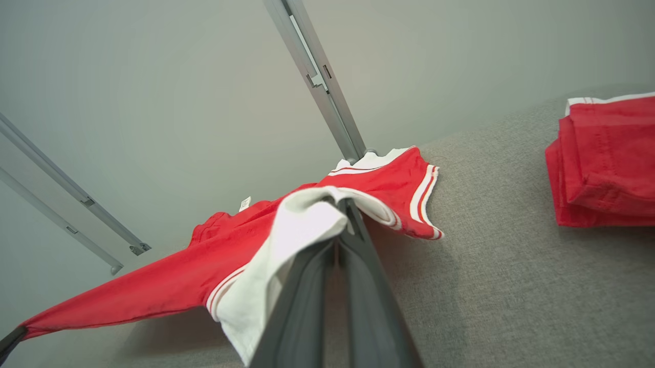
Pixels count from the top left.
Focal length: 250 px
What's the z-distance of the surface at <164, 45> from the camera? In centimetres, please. 54.6 cm, roughly.
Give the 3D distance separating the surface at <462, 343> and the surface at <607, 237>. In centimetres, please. My estimate is 12.5 cm.
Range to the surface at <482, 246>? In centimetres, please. It's 19.8 cm away.
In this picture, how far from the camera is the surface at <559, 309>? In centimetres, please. 14.7 cm from the camera.
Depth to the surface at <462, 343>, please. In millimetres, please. Its depth is about 155 mm.
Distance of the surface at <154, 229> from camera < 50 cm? No
